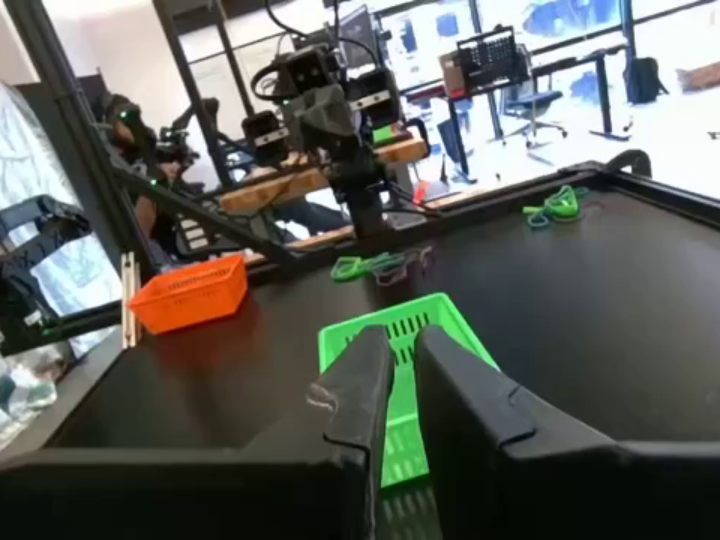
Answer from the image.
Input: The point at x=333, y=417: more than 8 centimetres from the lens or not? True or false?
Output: false
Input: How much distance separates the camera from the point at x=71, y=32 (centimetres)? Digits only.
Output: 230.4
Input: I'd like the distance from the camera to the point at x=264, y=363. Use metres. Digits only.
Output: 0.509
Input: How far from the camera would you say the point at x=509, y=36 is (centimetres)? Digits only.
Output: 323.7
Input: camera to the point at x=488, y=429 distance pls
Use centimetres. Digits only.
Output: 6.3
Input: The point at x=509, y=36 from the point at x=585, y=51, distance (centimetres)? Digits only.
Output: 62.8
